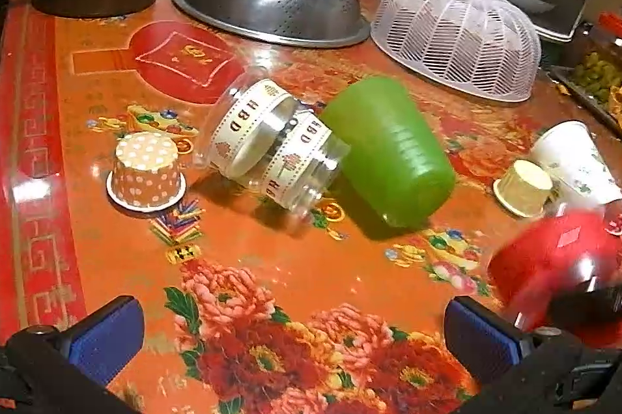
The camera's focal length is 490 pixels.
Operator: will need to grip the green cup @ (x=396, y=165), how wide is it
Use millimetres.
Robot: 62 mm
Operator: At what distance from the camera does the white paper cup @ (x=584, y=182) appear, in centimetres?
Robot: 33.8 cm
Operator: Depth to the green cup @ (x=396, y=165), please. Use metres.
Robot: 0.283 m
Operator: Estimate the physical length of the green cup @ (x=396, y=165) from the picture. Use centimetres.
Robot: 9.7 cm
